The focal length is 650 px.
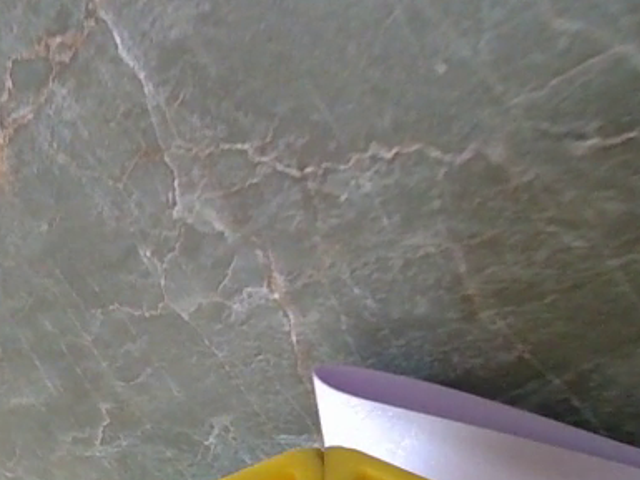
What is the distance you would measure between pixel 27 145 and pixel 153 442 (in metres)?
0.081

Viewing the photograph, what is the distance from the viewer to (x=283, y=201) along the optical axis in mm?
109

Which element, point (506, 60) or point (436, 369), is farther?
point (436, 369)

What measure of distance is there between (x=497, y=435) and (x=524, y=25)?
57 millimetres

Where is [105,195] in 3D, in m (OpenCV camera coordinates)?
(-0.045, -0.009, 0.137)

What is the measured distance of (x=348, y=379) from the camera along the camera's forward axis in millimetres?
108

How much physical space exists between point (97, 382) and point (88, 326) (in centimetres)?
2.0

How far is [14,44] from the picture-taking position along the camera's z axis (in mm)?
133

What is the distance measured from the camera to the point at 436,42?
82 mm

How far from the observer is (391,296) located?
0.104m

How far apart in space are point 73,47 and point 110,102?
0.48 inches

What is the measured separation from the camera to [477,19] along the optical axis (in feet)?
0.257

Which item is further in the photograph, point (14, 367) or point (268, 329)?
point (14, 367)

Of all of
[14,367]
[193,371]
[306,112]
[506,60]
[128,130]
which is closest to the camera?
[506,60]

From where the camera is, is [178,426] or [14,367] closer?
[178,426]

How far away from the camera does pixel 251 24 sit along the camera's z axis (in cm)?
9.7

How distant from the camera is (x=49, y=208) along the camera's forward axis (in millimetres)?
152

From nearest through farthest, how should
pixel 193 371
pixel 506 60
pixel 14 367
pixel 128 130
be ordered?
1. pixel 506 60
2. pixel 128 130
3. pixel 193 371
4. pixel 14 367

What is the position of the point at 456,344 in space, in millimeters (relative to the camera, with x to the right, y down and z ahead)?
(21, 16, 101)

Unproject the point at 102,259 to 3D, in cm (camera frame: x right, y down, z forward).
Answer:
(-4.9, 0.5, 14.8)

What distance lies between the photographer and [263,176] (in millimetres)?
109

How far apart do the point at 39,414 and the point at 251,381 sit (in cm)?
10.6

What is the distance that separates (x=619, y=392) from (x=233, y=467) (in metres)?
0.095
